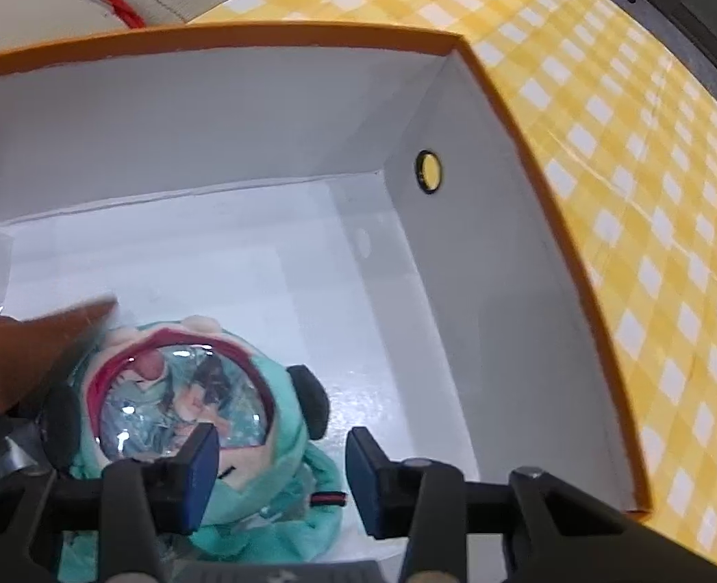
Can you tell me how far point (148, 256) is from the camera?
234mm

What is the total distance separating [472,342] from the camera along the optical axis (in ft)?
0.790

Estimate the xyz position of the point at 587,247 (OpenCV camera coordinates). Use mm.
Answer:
(162, -32, 337)

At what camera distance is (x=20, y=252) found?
21.3 centimetres

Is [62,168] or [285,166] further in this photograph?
[285,166]

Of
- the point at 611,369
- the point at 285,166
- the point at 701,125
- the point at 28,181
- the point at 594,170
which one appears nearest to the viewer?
the point at 611,369

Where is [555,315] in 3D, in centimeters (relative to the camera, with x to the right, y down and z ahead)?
(7.6, 0.8, 18.8)

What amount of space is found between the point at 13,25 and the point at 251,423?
1.051 ft

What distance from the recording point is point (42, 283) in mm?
211

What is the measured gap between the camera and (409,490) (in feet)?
0.343

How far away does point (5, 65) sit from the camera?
13.4 centimetres

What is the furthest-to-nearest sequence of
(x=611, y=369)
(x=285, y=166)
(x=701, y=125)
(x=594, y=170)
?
(x=701, y=125)
(x=594, y=170)
(x=285, y=166)
(x=611, y=369)

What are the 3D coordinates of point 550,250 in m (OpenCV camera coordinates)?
(0.073, -0.016, 0.185)

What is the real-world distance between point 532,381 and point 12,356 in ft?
0.648

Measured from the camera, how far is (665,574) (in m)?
0.059

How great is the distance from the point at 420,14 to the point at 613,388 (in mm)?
342

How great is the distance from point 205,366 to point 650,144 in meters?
0.452

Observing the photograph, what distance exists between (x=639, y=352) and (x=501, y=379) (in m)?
0.164

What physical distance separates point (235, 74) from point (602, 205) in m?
0.295

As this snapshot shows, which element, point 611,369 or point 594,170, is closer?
point 611,369

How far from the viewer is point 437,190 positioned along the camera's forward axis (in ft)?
0.812

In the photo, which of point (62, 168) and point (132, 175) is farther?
point (132, 175)

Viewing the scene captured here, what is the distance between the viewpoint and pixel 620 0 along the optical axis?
1572 millimetres
